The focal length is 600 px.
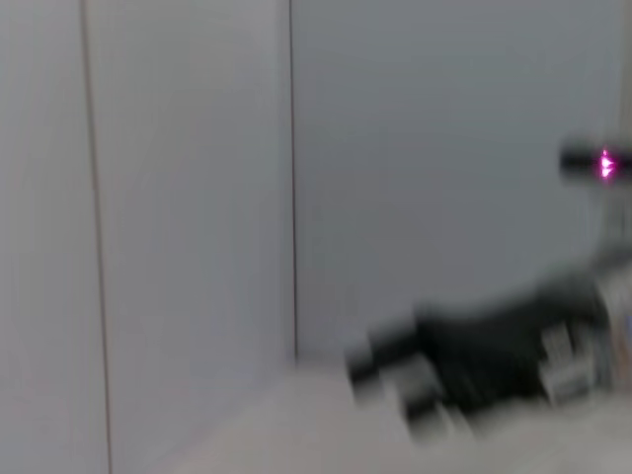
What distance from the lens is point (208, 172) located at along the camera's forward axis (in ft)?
2.137

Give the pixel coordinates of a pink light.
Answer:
(604, 164)

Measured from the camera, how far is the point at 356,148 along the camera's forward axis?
809 millimetres

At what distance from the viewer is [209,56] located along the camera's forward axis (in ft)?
2.106

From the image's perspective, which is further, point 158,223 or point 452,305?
point 452,305

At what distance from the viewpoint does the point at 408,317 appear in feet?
2.687

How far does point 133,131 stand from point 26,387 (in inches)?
9.13

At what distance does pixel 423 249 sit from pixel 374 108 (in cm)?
19.7

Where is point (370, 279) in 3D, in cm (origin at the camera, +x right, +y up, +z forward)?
(8.5, -5.6, 83.0)

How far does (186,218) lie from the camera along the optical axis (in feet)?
2.026

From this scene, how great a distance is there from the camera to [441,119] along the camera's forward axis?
0.764 meters

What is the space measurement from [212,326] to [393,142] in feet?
1.097

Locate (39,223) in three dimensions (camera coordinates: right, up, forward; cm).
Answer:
(-20.7, 1.2, 46.5)

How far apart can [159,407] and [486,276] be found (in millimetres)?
430

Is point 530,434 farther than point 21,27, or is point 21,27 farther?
point 530,434

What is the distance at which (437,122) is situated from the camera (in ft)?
2.514

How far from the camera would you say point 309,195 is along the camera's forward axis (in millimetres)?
838

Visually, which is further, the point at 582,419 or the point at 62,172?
the point at 582,419
